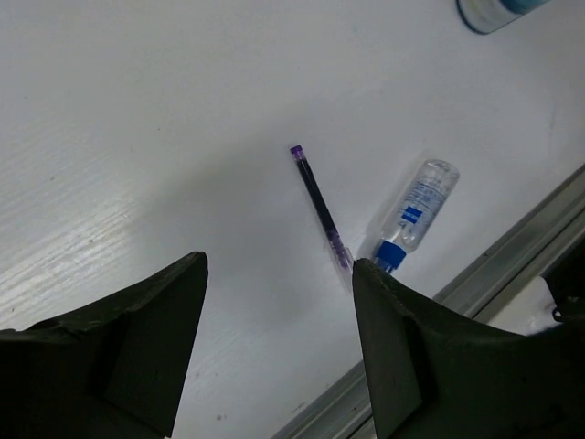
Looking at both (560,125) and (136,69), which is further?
(560,125)

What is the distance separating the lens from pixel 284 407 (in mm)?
303

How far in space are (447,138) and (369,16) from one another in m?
0.137

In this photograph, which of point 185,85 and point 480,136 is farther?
point 480,136

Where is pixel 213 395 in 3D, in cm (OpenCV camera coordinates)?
(-6.3, 13.7, 28.2)

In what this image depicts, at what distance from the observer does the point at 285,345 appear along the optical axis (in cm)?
30.2

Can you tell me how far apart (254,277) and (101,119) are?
0.162m

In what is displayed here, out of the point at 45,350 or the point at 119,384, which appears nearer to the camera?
the point at 45,350

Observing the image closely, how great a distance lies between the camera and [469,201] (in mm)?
366

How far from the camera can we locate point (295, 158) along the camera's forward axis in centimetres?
29.8

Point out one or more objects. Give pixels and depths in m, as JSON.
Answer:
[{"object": "dark loose pen", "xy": [320, 207], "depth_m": 0.304}]

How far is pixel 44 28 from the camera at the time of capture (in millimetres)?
238

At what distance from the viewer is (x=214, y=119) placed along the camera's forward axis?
0.909ft

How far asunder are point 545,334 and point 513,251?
413 mm

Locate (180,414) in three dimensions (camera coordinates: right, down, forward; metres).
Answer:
(-0.086, 0.148, 0.274)

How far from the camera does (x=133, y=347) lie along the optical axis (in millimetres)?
84

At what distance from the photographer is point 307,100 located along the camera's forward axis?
30.3cm

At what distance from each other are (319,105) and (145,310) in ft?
0.838
